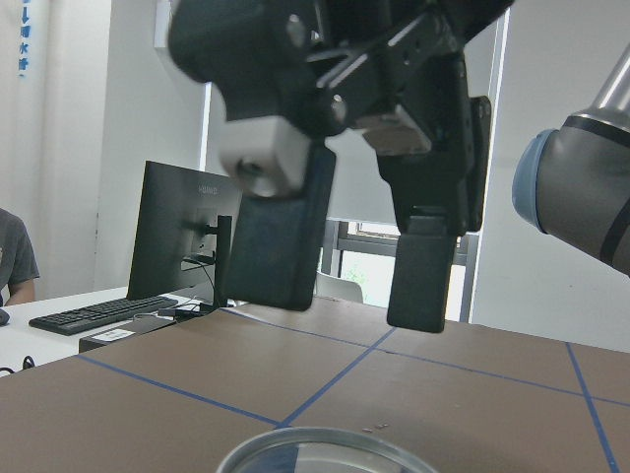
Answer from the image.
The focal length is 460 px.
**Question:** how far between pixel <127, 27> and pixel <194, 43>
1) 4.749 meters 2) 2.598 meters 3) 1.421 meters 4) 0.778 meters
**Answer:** 2)

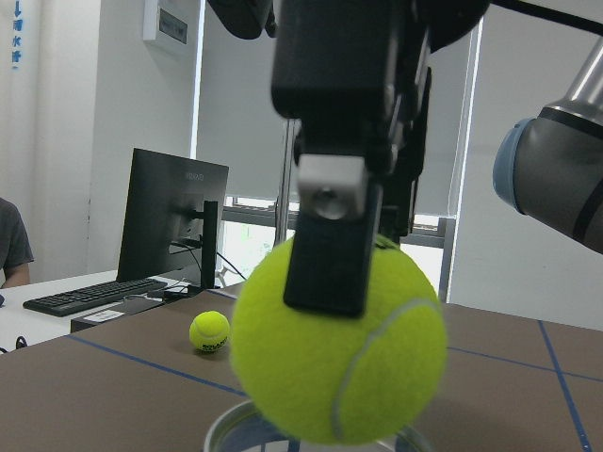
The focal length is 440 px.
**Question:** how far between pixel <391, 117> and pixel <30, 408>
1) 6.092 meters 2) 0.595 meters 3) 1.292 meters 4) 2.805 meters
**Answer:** 2)

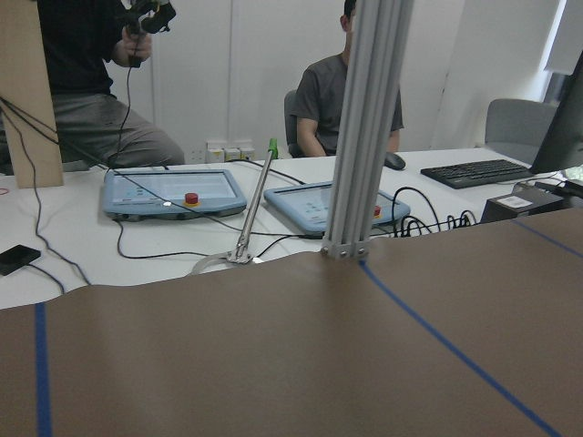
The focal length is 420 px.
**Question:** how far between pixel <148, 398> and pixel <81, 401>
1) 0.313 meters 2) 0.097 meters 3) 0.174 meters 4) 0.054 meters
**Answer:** 4)

